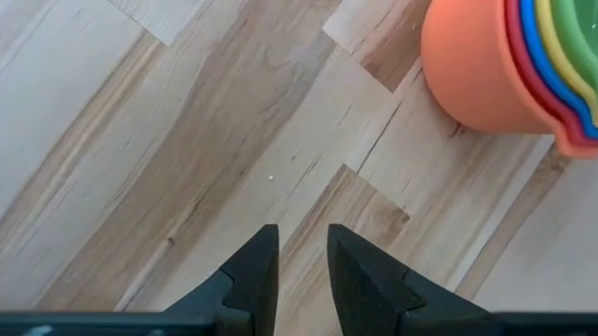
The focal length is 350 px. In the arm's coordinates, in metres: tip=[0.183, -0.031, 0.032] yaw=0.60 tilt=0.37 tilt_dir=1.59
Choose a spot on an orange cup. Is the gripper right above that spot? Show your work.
Orange cup: at (482, 94)
Going straight down, the gripper lands at: (276, 220)
Error right in the image ≈ 0.070 m
Error up in the image ≈ 0.051 m
Image right, in the arm's axes = (cos(yaw), sin(yaw)) = (cos(0.60), sin(0.60)) = (0.825, 0.565)
Image up, in the arm's axes = (-sin(yaw), cos(yaw)) = (-0.565, 0.825)
Move = error right × image right + error up × image up = 0.070 × (0.825, 0.565) + 0.051 × (-0.565, 0.825) = (0.029, 0.082) m
Target = tip + move = (0.183, -0.031) + (0.029, 0.082) = (0.212, 0.051) m
Distance to move = √(0.029² + 0.082²) = 0.087 m
Lined up (within 0.02 m)? 0.087 ≥ 0.02, so no
